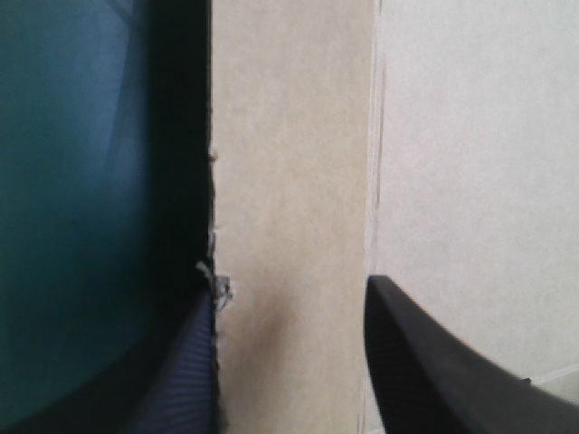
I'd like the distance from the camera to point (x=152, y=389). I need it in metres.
Point (x=152, y=389) lies at roughly 0.071 m from the camera.
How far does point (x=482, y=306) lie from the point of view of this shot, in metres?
In this image, the depth of point (x=482, y=306) is roughly 0.234 m.
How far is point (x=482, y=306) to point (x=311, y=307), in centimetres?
Between point (x=482, y=306) and point (x=311, y=307), the distance is 13.0 cm.
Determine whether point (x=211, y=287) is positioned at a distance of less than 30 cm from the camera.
yes
